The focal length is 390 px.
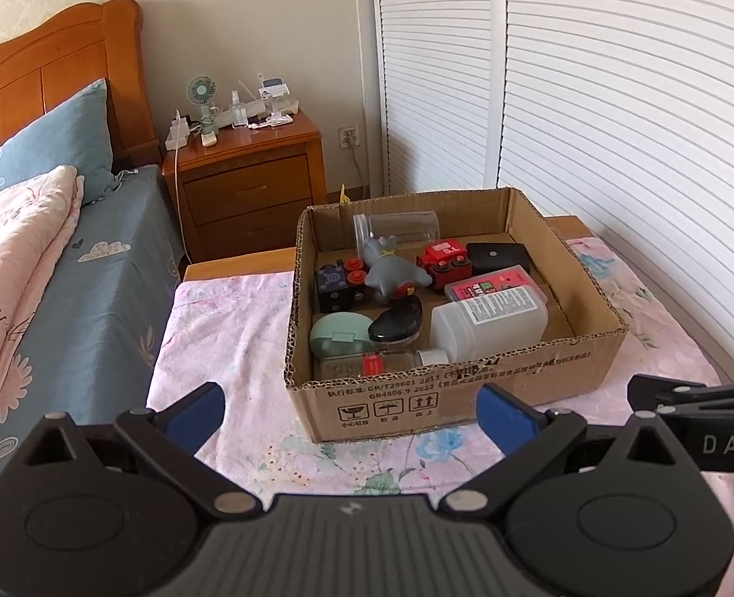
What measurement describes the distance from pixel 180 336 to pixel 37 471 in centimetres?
35.7

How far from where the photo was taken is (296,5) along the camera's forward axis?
1112 mm

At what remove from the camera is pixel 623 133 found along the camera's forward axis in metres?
0.467

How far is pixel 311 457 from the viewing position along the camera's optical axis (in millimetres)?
280

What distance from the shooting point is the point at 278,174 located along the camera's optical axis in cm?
110.7

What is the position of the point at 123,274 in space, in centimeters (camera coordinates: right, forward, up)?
(-46.8, 65.6, 4.6)

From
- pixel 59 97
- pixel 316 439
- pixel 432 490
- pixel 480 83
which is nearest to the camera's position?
pixel 432 490

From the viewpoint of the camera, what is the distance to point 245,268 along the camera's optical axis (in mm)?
469

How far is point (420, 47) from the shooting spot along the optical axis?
99.7 cm

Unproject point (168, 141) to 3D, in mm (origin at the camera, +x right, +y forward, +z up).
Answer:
(-624, 1061, 497)

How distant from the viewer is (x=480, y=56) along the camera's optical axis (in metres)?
0.745

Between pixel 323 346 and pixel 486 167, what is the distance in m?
0.706

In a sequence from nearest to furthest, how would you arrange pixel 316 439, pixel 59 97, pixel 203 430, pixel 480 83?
pixel 203 430
pixel 316 439
pixel 480 83
pixel 59 97

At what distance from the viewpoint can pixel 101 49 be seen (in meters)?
0.847

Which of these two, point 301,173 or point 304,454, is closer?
point 304,454

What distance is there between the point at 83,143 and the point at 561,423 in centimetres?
123.4

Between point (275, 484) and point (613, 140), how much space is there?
63.8 cm

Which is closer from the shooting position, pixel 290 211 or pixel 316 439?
pixel 316 439

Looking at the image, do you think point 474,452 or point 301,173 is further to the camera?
point 301,173

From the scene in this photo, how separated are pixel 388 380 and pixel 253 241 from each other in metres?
1.081

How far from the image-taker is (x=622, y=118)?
45.6cm

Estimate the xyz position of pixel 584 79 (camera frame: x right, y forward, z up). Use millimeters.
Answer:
(358, 495, 352)

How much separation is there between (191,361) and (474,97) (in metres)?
0.843
